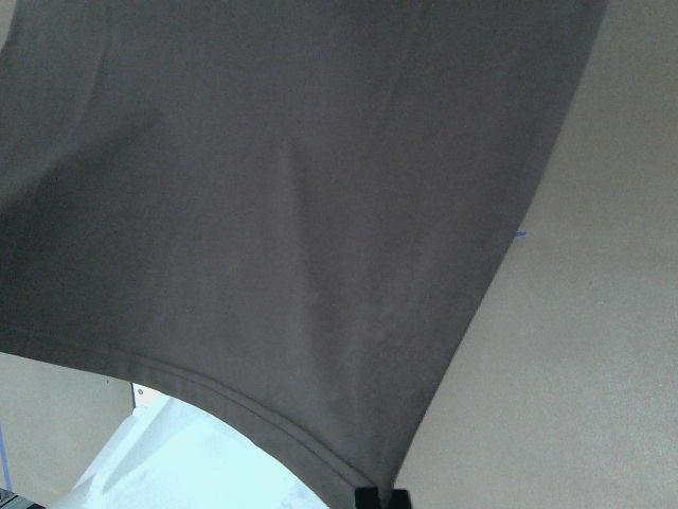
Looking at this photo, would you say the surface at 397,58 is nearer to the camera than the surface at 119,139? yep
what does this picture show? a close-up of dark grey hemmed fabric over a plain light surface, with dark gripper tips at its lower corner.
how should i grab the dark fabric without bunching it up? pinch it lightly by an edge or corner and lift slowly so the rest hangs free.
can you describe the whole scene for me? a dark grey piece of fabric with a stitched hem fills much of the view, with a few soft creases in it. it's over a plain beige-grey surface that has some blue marks on it. near the bottom left there's a bright, pale bluish-white area, and small dark gripper tips show at the bottom edge.
